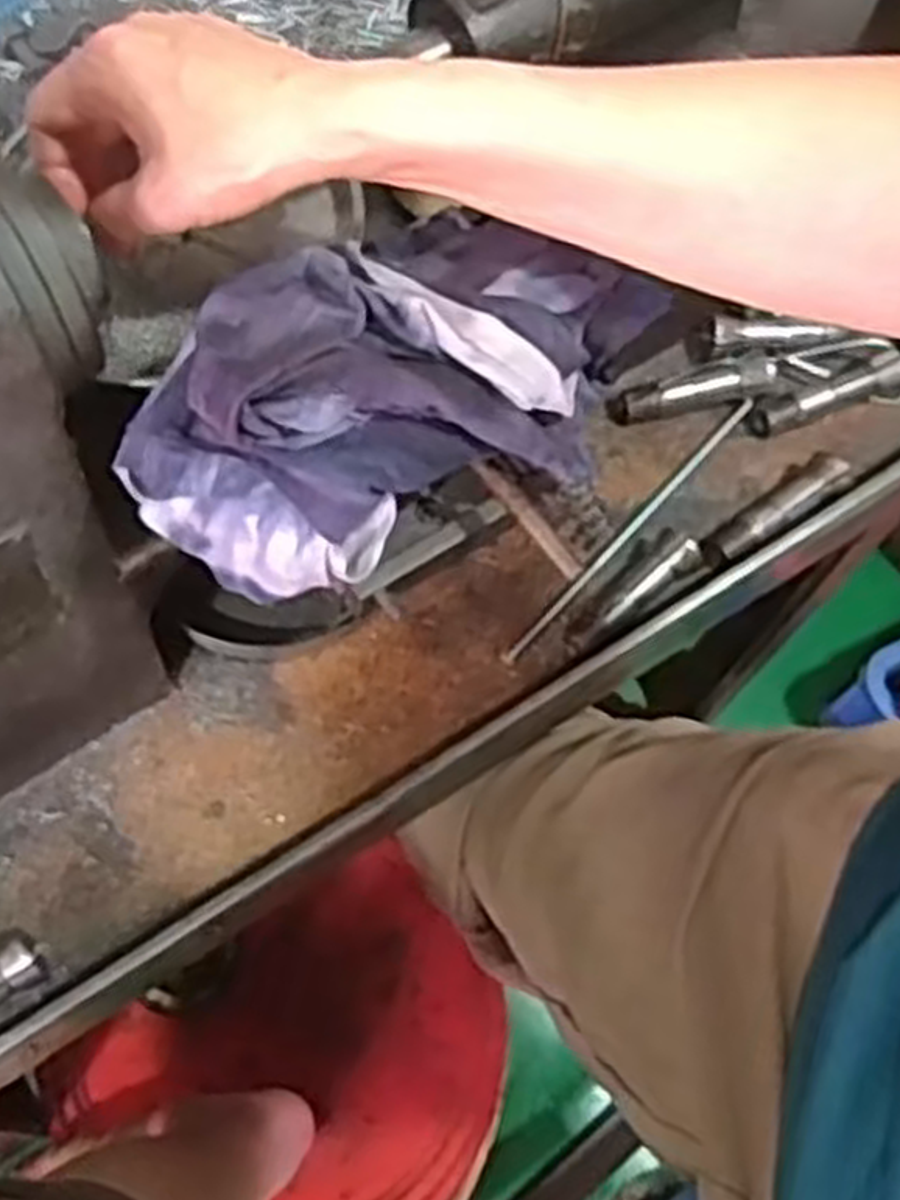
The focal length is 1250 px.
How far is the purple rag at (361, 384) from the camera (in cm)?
40.2
